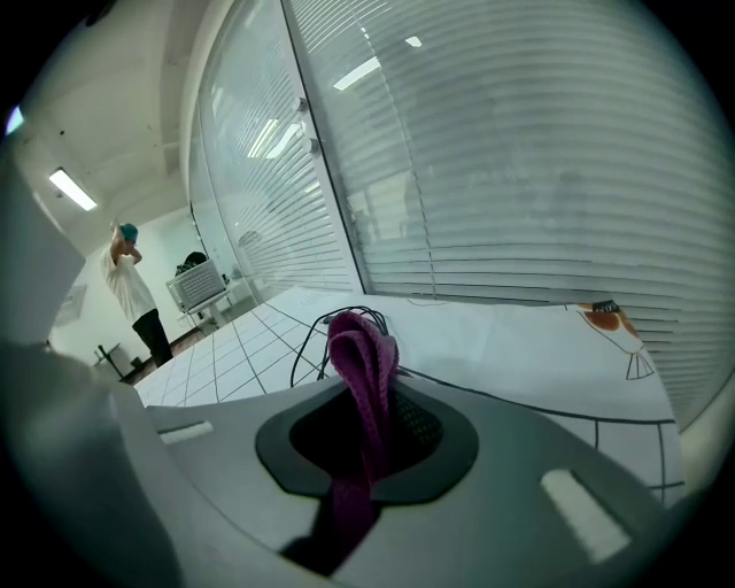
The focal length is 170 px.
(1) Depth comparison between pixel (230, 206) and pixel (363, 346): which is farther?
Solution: pixel (230, 206)
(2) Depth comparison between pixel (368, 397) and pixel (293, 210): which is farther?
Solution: pixel (293, 210)
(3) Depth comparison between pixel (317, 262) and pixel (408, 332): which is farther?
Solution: pixel (317, 262)
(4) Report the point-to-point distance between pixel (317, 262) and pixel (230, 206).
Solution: 77.3cm
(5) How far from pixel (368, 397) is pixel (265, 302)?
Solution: 56.4cm
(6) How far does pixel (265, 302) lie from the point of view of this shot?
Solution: 53.3cm
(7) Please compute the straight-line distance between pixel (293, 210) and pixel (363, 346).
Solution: 49.1cm
